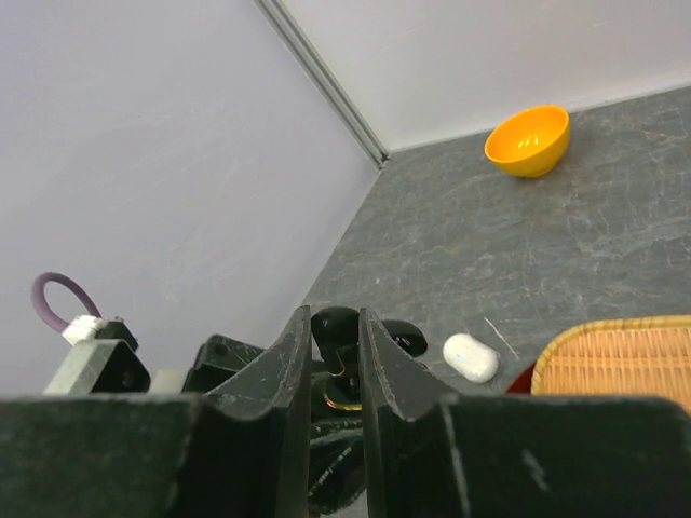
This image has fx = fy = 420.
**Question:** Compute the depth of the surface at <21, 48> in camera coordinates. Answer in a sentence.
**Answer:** Seen from the camera, the surface at <21, 48> lies at a depth of 53.8 cm.

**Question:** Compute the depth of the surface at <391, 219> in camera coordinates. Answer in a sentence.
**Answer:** Seen from the camera, the surface at <391, 219> lies at a depth of 74.4 cm.

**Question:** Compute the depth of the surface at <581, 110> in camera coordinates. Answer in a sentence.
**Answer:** Seen from the camera, the surface at <581, 110> lies at a depth of 62.5 cm.

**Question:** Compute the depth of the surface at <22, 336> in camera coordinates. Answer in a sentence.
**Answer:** Seen from the camera, the surface at <22, 336> lies at a depth of 54.6 cm.

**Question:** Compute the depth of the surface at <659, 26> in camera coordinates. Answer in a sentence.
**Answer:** Seen from the camera, the surface at <659, 26> lies at a depth of 52.6 cm.

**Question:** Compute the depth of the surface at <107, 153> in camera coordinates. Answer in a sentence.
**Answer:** Seen from the camera, the surface at <107, 153> lies at a depth of 60.7 cm.

